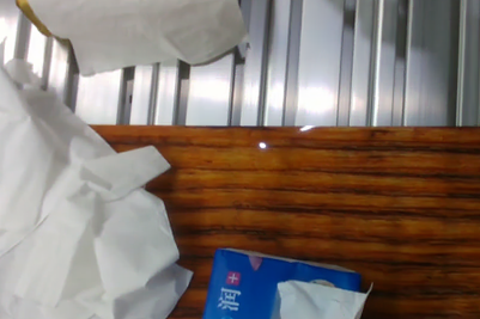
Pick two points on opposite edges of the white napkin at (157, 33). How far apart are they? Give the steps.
Actual span ~ 13.0 cm
Endpoints: (52, 33), (245, 33)
Span in pixels = 245 - 52 = 193 px
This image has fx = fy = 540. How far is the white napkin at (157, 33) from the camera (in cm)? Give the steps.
Depth = focal length * actual span / span in pixels = 540 * 13.0 / 193 = 36.4 cm
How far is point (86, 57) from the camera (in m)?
0.386
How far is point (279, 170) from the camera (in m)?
0.386
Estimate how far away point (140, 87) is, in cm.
39.3
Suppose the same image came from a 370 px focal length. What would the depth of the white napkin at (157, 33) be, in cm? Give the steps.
Depth = focal length * actual span / span in pixels = 370 * 13.0 / 193 = 24.9 cm
